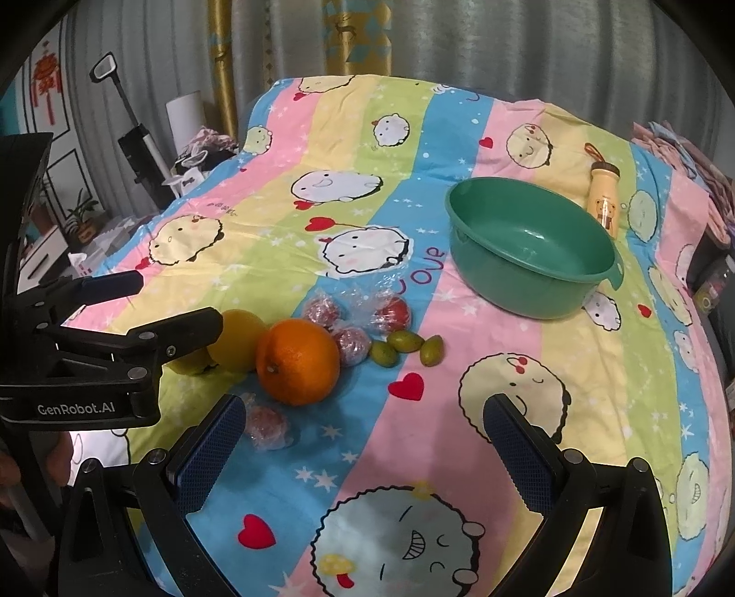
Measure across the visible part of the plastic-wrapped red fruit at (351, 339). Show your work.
Actual size ~ 3.0 cm
Edges: (347, 326), (360, 362)
Size in the image = sqrt((360 - 347)**2 + (362 - 326)**2) = 38 px
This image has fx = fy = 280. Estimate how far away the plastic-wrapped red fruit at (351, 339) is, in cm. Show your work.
Distance from the camera = focal length * actual size / size in the image = 280 * 3.0 / 38 = 22.1 cm
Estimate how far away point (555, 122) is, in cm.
35.3
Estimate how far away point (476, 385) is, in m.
0.212
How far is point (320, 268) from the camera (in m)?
0.317
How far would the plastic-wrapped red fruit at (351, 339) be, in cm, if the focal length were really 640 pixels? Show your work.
Distance from the camera = focal length * actual size / size in the image = 640 * 3.0 / 38 = 50.5 cm
